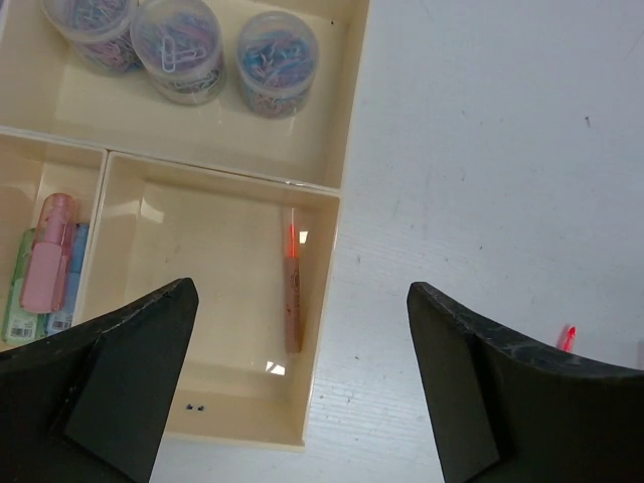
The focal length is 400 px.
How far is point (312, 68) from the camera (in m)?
0.281
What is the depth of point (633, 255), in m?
0.372
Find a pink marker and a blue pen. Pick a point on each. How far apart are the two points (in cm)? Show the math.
Pink marker: at (43, 291), depth ≈ 27.2 cm
Blue pen: at (58, 321), depth ≈ 28.2 cm
Gap across the image ≈ 2.3 cm
Depth gap = 28.2 - 27.2 = 1.0 cm
Straight-line distance = √(gap across the image² + depth gap²) = √(2.3² + 1.0²) = 2.5 cm
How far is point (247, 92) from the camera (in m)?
0.291
